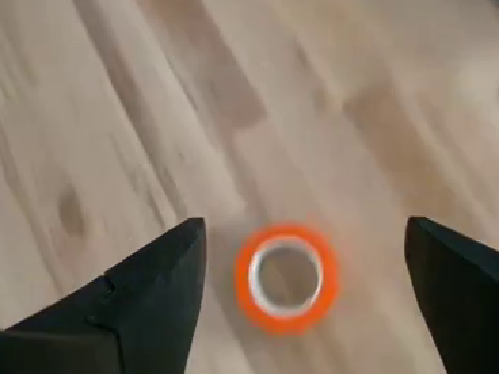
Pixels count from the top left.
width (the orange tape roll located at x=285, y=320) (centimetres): 5.9
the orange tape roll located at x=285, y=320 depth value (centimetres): 24.7
